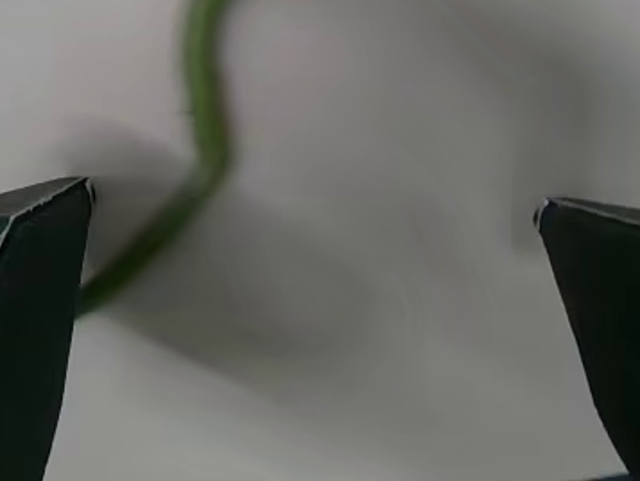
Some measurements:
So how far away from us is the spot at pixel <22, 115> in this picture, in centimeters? 8.8 centimeters
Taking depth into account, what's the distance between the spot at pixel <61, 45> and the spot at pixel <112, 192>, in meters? 0.021 meters
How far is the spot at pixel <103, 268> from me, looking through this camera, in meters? 0.099 meters
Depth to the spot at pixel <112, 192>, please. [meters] 0.096 meters
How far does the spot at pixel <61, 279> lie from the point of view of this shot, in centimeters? 8.3 centimeters
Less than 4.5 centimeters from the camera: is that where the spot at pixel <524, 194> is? nope
